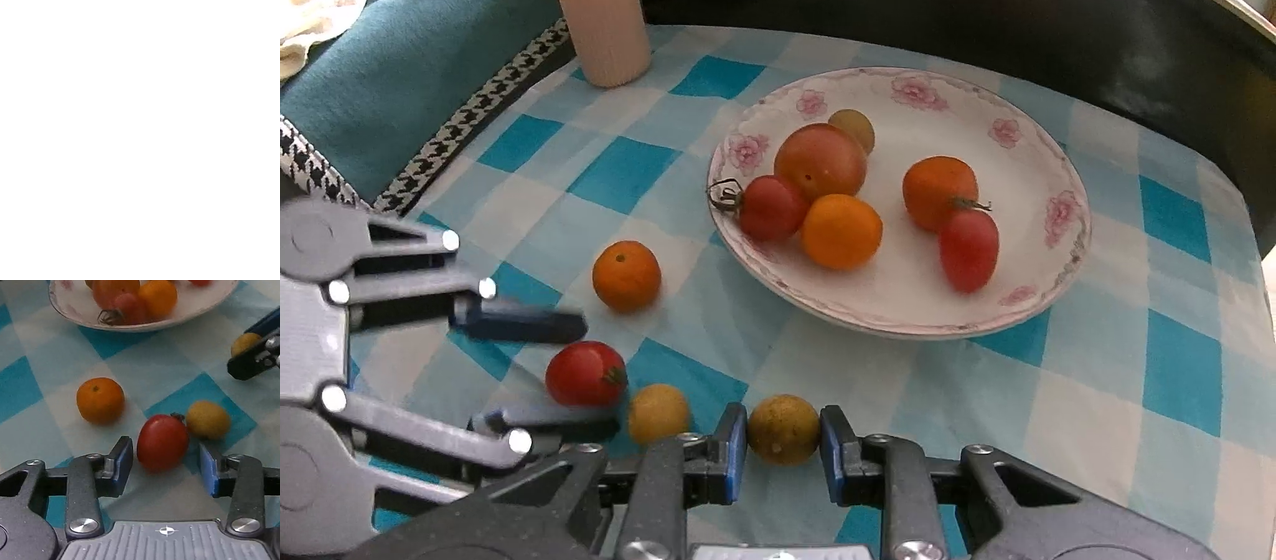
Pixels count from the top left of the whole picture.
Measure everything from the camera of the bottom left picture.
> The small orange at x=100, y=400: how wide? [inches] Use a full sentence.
For the small orange at x=100, y=400, the width is 1.2 inches.
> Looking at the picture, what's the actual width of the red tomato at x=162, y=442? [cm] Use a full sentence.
The span of the red tomato at x=162, y=442 from edge to edge is 2.6 centimeters.
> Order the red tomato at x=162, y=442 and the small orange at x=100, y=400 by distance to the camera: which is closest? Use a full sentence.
In this photo, of the red tomato at x=162, y=442 and the small orange at x=100, y=400, the one closer to the camera is the red tomato.
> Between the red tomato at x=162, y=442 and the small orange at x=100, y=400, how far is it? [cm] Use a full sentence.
The actual distance between the small orange at x=100, y=400 and the red tomato at x=162, y=442 is close to 5.1 centimeters.
